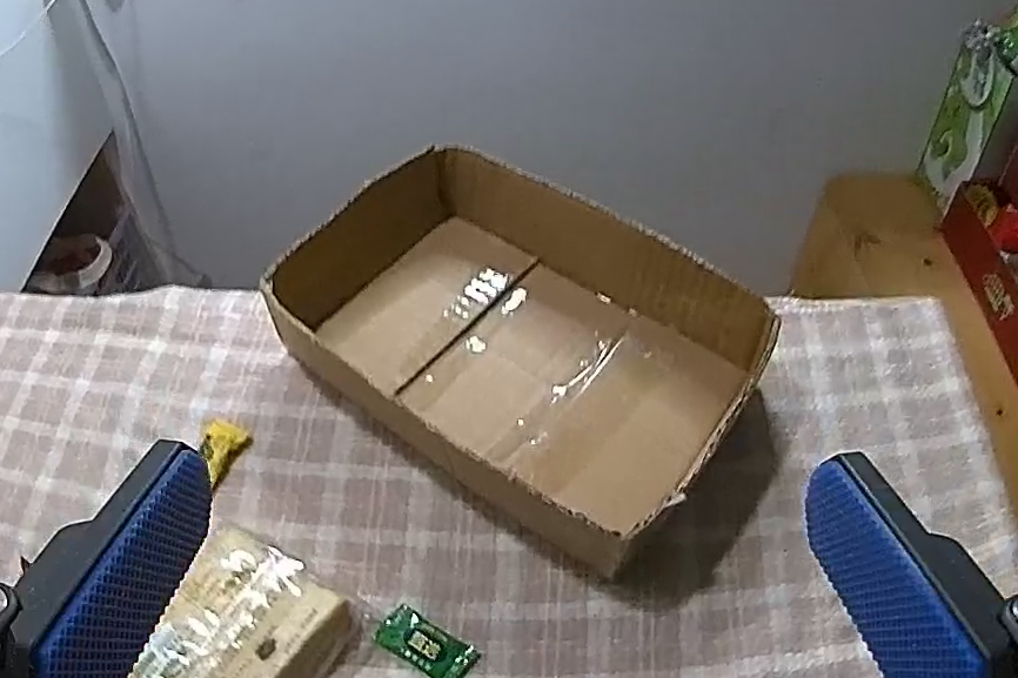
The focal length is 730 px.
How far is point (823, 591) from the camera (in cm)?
32.0
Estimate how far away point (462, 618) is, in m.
0.326
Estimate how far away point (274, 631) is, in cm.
29.2
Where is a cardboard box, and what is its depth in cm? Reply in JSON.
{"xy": [521, 334], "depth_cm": 44.6}
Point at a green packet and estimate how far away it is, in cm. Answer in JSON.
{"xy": [403, 631], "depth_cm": 31.7}
